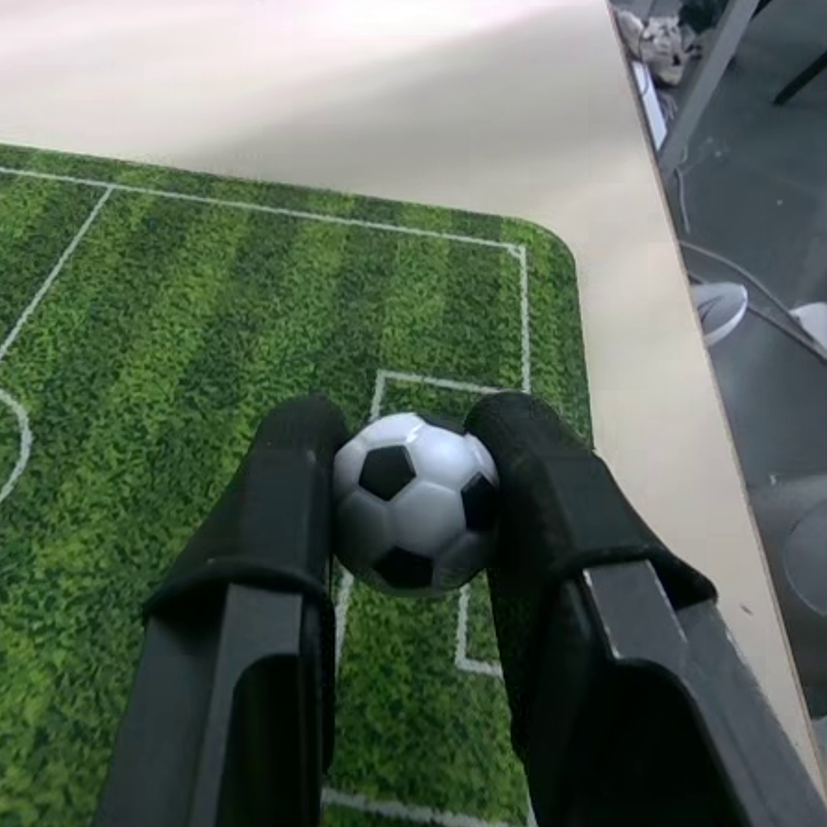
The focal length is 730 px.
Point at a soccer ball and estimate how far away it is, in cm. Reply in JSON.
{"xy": [415, 478], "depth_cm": 8.1}
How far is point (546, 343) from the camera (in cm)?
16.1
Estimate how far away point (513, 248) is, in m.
0.184
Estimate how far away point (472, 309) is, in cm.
16.7
